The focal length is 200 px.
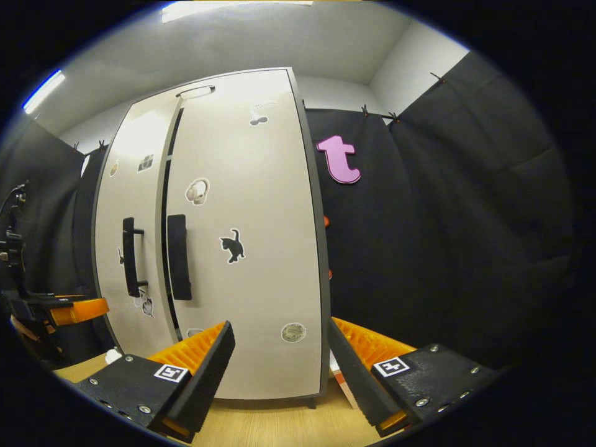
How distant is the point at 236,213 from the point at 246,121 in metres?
0.237

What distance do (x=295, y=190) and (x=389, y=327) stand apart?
824mm

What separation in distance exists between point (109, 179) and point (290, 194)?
43.6 cm

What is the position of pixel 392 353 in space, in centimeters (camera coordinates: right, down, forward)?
(5.7, 8.2, 8.0)

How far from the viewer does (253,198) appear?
32.6cm

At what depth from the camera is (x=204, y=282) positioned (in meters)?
0.283

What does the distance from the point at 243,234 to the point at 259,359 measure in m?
0.260

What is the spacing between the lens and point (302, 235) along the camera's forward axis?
328 mm

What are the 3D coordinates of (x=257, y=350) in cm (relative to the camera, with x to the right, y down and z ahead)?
(-6.2, 25.2, 27.3)

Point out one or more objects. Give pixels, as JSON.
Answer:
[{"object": "pale wooden desk", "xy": [274, 422]}, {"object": "strip light", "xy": [43, 90]}, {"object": "cabled stand", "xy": [10, 248]}]

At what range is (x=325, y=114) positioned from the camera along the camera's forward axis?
38.45 inches

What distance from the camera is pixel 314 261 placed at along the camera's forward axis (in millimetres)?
323

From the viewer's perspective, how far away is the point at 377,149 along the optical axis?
3.062 ft

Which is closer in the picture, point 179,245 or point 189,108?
point 179,245

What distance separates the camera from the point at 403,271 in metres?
0.772

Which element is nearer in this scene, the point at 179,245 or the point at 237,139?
the point at 179,245

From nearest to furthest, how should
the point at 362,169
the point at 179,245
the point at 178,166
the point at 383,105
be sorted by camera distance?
the point at 179,245 < the point at 178,166 < the point at 362,169 < the point at 383,105

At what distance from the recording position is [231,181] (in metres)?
0.326
